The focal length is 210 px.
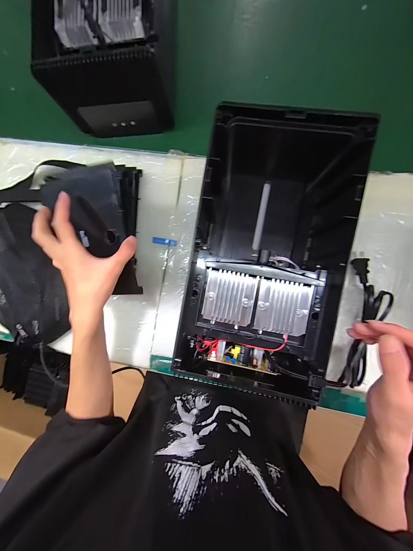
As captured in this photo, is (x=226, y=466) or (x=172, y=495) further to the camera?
(x=226, y=466)

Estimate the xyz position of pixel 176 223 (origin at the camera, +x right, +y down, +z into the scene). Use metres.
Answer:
(-0.060, -0.099, 0.407)

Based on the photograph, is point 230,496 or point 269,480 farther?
point 269,480

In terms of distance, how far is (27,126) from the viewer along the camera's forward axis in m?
0.584

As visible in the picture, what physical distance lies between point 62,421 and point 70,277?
8.65 inches

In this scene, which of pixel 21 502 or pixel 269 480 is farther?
pixel 269 480

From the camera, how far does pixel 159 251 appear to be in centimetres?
40.7

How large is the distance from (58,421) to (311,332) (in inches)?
15.40

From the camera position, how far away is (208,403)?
379 mm

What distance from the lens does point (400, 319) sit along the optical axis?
37.0 cm

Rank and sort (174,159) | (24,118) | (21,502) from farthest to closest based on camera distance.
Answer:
(24,118)
(174,159)
(21,502)

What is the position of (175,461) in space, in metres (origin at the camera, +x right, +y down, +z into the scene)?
(-0.037, 0.217, 0.225)

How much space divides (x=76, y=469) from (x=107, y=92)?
56.1cm

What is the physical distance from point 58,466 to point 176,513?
0.481 ft

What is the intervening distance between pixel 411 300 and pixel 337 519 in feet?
1.131

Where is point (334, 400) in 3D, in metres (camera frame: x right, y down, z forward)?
(0.239, 0.237, 0.384)

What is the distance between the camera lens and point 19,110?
554 mm

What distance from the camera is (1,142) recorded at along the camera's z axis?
440 millimetres

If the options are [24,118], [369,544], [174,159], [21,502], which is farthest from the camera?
[24,118]

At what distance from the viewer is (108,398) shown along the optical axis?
313 mm

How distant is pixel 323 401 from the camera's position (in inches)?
15.54

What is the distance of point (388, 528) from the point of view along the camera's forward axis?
25.4cm

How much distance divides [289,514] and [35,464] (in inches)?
11.11
